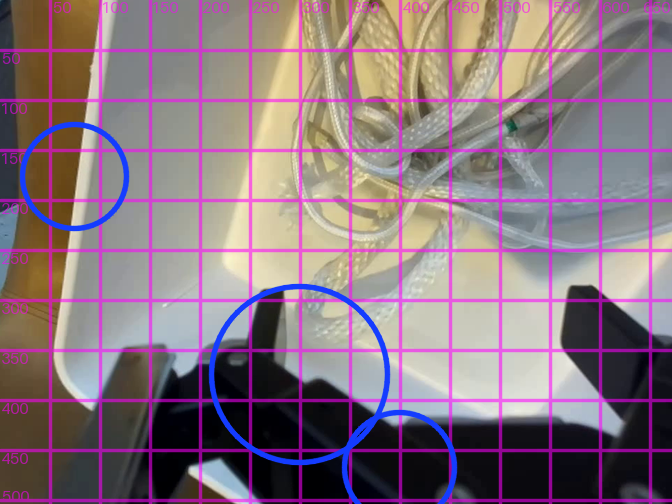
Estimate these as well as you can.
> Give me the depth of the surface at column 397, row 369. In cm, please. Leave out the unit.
38.2
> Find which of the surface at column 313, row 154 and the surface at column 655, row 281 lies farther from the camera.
surface at column 313, row 154
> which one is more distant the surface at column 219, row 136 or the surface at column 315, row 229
surface at column 315, row 229
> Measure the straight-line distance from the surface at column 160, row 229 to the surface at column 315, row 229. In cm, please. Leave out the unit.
11.2
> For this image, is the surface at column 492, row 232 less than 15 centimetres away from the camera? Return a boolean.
False
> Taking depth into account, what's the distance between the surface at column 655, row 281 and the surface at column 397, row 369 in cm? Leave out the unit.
17.7
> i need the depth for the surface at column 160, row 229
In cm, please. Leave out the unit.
32.2
